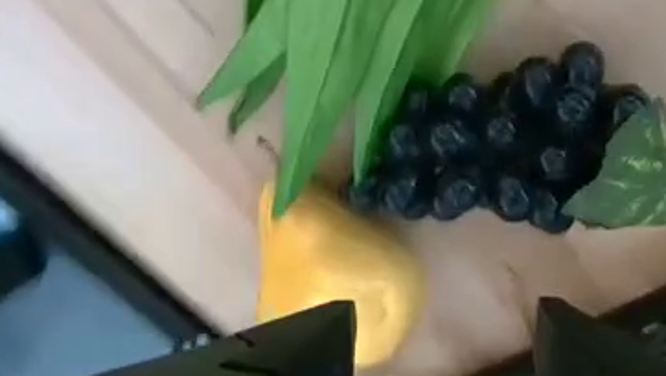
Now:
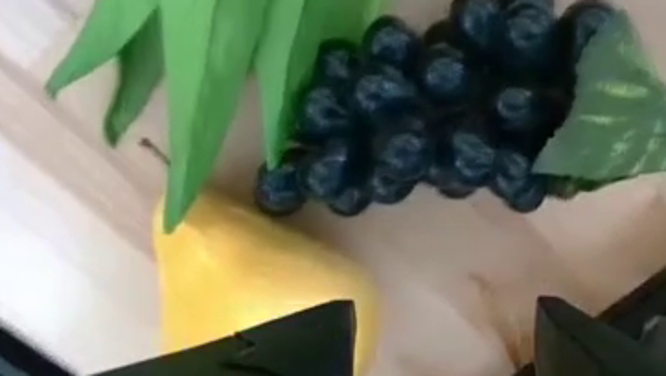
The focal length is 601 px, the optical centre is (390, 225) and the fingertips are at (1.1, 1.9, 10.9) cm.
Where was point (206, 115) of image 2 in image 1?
[316, 141]
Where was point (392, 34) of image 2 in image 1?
[465, 91]
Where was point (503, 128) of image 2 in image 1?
[542, 178]
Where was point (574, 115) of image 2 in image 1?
[600, 177]
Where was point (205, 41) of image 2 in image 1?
[319, 86]
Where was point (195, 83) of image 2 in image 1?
[311, 120]
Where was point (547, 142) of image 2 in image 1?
[575, 194]
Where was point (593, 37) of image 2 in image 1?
[626, 121]
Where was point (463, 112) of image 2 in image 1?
[515, 155]
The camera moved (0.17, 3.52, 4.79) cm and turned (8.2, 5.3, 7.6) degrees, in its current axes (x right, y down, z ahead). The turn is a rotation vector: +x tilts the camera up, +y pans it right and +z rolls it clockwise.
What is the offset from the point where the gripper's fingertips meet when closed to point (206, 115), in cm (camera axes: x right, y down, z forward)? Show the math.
Match in image 1: (316, 141)
Lens distortion: small
Without the rotation = (316, 141) rotated by (-8.2, -5.3, -7.6) degrees = (255, 241)
Disparity in y = 241 - 115 = 126 px
Pixels from centre = 241 - 225 = 16 px
Depth = (focal length × move down - pixels from centre × move ahead) / disparity = (601 × 3.52 - 16 × 4.79) / 126 = (2115.52 - 76.64) / 126 = 2038.88 / 126 = 16.2 cm
Right of the camera = (x - centre x) × depth / focal length = (206 - 390) × 16.2 / 601 = -5.0 cm
Down from the camera = (y - centre y) × depth / focal length = (115 - 225) × 16.2 / 601 = -3.0 cm
Offset = (right, down, depth) - fingertips = (-5.0, -3.0, 16.2) - (1.1, 1.9, 10.9) = (-6.1, -4.9, 5.3) cm
Between the fingers? no
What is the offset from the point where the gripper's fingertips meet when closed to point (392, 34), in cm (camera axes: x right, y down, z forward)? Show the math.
Match in image 1: (465, 91)
Lens distortion: small
Without the rotation = (465, 91) rotated by (-8.2, -5.3, -7.6) degrees = (396, 175)
Disparity in y = 175 - 34 = 141 px
Pixels from centre = 175 - 225 = -50 px
Depth = (focal length × move down - pixels from centre × move ahead) / disparity = (601 × 3.52 - (-50) × 4.79) / 141 = (2115.52 - (-239.5)) / 141 = 2355.02 / 141 = 16.7 cm
Right of the camera = (x - centre x) × depth / focal length = (392 - 390) × 16.7 / 601 = 0.1 cm
Down from the camera = (y - centre y) × depth / focal length = (34 - 225) × 16.7 / 601 = -5.3 cm
Offset = (right, down, depth) - fingertips = (0.1, -5.3, 16.7) - (1.1, 1.9, 10.9) = (-1.0, -7.2, 5.8) cm
Between the fingers? no
